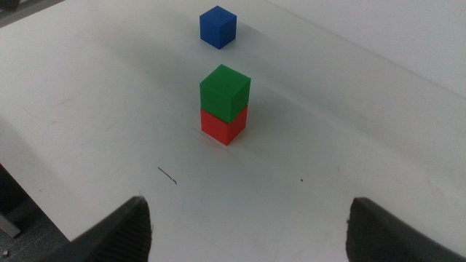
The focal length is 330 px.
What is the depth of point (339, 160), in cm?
50.2
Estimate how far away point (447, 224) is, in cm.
44.6
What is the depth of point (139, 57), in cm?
61.5
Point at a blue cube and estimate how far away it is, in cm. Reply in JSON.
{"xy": [217, 20], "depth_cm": 62.1}
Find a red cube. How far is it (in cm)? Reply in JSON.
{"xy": [223, 131], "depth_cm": 47.8}
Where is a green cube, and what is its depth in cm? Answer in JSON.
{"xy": [226, 86], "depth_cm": 42.6}
